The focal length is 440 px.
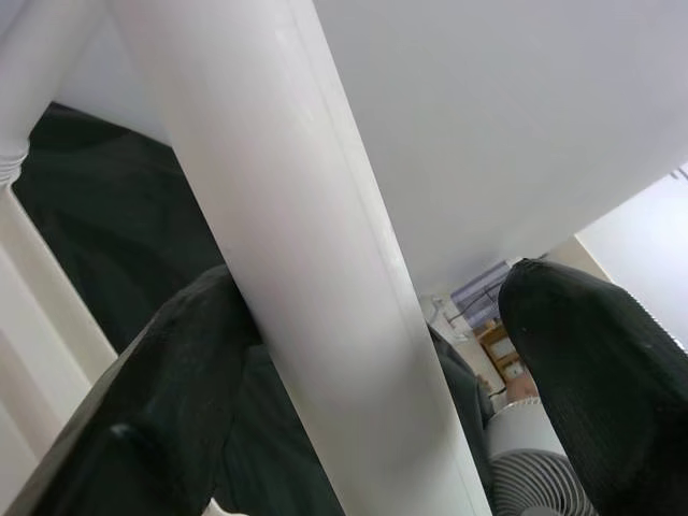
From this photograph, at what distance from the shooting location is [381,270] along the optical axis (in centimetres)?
7.9

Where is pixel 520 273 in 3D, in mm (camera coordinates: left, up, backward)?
(-37, -4, -93)

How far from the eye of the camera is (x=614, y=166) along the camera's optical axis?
0.930 metres

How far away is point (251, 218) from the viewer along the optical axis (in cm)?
7.5

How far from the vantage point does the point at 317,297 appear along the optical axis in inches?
3.03

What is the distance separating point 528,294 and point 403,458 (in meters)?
0.041

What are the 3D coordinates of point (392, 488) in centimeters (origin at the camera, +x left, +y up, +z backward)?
(-0.9, -4.7, -8.7)

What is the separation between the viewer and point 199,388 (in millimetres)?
65

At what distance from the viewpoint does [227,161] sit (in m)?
0.072

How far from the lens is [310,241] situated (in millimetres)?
75

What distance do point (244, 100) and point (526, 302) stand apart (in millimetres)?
66

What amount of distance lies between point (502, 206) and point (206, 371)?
900 millimetres

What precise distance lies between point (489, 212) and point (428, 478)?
0.858 metres

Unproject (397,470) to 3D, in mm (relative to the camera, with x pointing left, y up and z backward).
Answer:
(-9, -42, -85)

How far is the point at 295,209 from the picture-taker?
0.073 metres

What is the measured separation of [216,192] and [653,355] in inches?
2.83

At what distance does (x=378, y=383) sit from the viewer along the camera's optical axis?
81 mm
